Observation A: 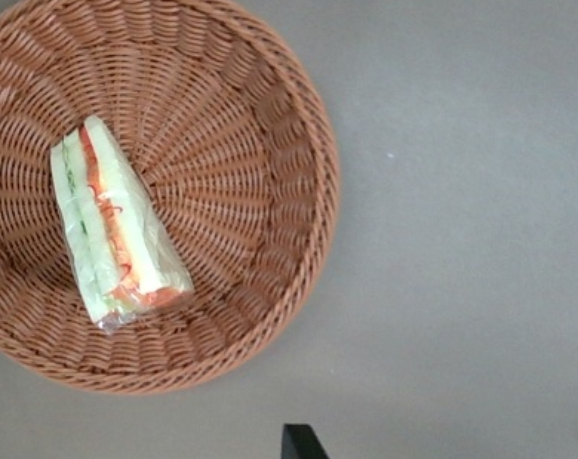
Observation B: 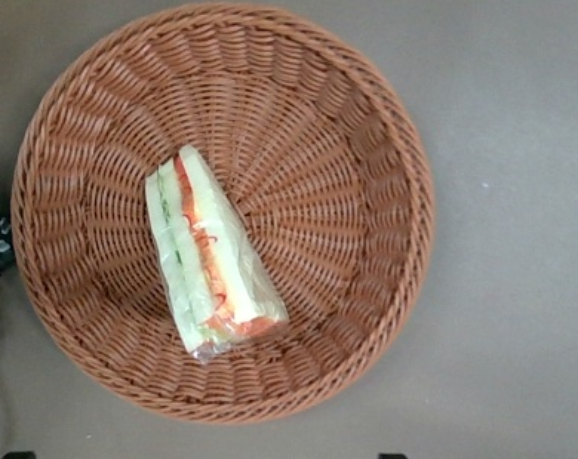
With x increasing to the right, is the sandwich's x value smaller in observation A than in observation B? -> Yes
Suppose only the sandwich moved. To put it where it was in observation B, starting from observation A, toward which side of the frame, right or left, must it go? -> Right
